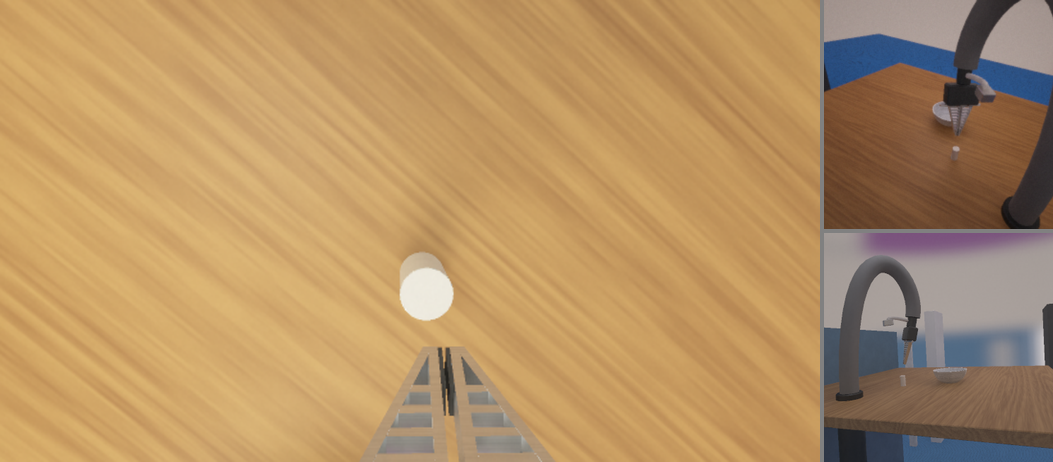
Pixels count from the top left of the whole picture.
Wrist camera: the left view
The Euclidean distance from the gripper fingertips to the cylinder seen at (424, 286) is 50 mm.
